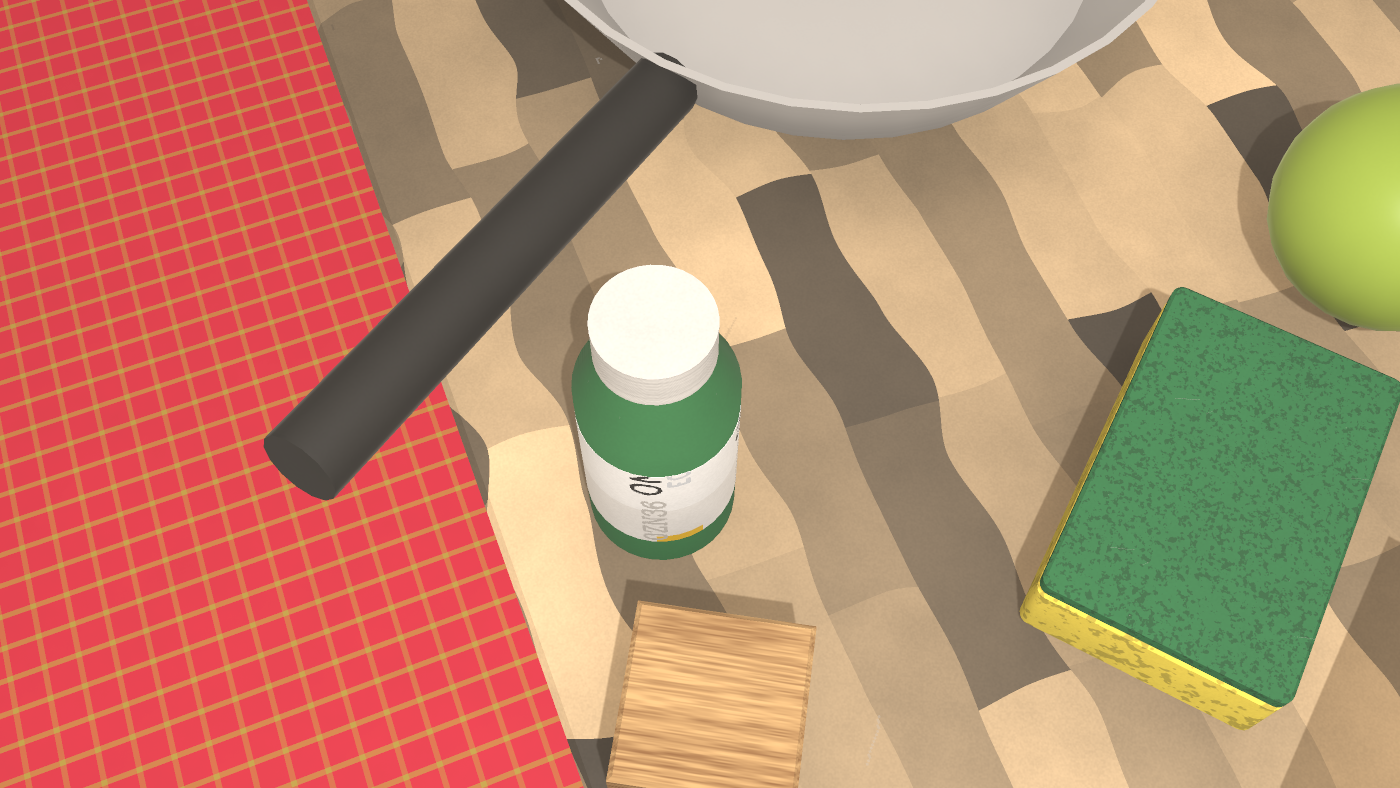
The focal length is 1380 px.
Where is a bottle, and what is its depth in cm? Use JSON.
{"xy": [658, 413], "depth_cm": 32.2}
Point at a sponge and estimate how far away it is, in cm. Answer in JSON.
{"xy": [1216, 510], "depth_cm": 36.8}
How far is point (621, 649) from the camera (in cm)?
38.2
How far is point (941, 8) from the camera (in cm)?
48.2
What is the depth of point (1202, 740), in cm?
37.2
